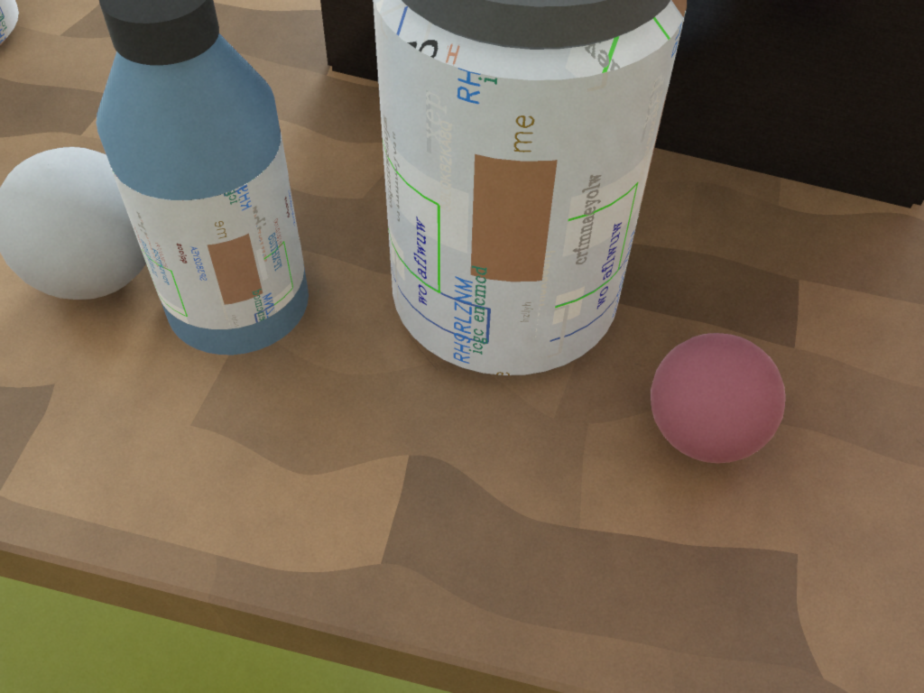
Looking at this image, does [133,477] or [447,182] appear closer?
[447,182]

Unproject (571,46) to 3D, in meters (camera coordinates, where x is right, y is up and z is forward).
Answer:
(0.027, 0.074, 0.225)

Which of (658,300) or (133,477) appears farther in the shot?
(658,300)

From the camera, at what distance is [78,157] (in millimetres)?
320

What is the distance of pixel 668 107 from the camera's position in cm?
39.4

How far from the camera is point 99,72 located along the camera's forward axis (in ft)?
1.442

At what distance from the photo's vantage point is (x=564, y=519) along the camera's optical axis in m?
0.296

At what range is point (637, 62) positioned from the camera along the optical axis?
23.3cm

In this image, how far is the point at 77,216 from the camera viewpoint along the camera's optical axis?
0.311 meters

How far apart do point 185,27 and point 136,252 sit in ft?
0.352

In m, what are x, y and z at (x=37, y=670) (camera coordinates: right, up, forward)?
(-0.464, -0.354, 0.995)

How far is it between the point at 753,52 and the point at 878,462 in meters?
0.166

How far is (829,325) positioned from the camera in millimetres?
349

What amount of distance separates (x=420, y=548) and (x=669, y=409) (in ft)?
0.297

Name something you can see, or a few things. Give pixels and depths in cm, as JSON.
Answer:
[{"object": "bottle", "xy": [202, 176], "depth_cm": 26.9}]

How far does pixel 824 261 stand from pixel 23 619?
3.224 feet

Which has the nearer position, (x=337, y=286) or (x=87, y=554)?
(x=87, y=554)

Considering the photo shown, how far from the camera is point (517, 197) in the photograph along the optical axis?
257 millimetres
